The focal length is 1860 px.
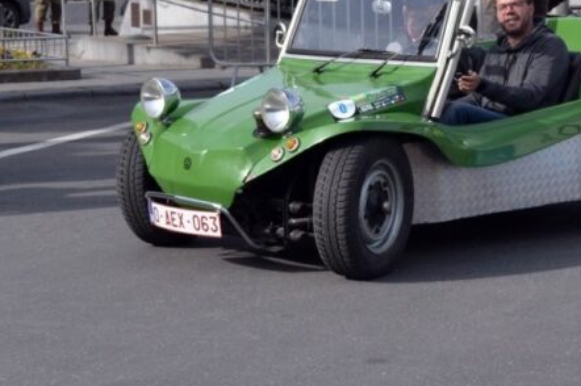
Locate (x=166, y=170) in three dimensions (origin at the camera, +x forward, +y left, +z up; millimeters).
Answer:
(8651, 576, 107)

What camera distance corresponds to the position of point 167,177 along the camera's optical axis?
340 inches

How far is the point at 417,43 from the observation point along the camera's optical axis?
904 centimetres

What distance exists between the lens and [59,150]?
13.9m

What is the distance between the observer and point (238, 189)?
8.22m

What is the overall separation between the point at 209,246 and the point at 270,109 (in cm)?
127

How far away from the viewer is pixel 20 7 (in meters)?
31.1

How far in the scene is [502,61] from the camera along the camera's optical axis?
30.4 ft

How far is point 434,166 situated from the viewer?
28.1 feet

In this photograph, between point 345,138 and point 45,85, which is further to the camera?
point 45,85

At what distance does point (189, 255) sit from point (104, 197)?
7.35 feet

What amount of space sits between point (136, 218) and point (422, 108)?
1.49 metres

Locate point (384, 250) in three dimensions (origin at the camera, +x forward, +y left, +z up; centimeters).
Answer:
(824, -42, -25)

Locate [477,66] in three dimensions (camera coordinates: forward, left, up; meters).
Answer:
(9.05, -0.91, 0.62)

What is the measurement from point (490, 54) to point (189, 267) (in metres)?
1.90

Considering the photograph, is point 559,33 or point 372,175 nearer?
point 372,175

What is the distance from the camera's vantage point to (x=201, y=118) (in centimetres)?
880

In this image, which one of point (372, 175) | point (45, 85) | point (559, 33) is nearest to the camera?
point (372, 175)

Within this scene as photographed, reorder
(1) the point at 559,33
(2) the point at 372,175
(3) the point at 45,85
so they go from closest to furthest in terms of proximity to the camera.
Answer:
(2) the point at 372,175, (1) the point at 559,33, (3) the point at 45,85

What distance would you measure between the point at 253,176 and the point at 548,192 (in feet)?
5.44

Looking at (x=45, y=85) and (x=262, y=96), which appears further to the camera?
(x=45, y=85)

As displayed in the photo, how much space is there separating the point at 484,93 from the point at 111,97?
10.0 m

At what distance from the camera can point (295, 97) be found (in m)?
8.23
